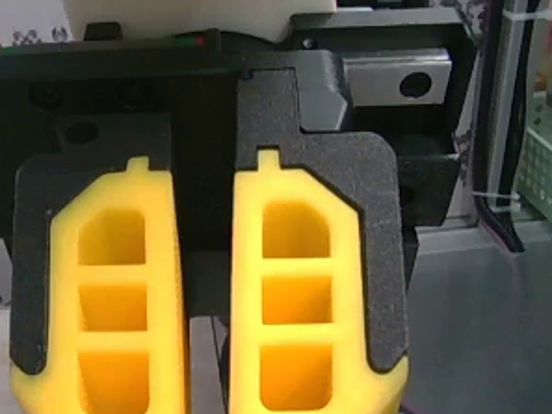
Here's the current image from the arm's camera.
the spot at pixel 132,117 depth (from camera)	0.131m.
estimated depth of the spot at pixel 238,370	0.105m.
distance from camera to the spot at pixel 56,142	0.137m.
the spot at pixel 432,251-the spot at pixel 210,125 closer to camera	The spot at pixel 210,125.
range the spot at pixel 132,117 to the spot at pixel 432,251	0.628m.
